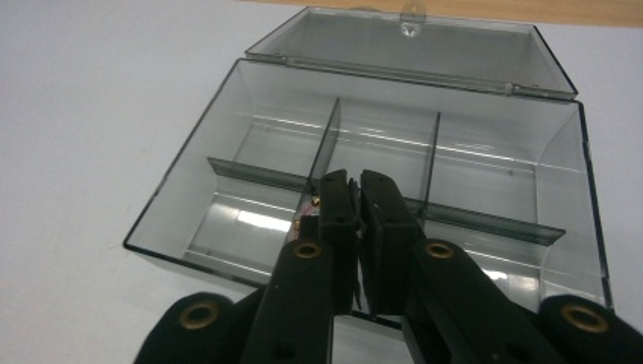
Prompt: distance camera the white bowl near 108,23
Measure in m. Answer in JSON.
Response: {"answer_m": null}

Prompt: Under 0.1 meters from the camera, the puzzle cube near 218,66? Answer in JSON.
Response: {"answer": null}

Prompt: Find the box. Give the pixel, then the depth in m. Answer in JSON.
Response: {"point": [250, 176], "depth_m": 0.186}

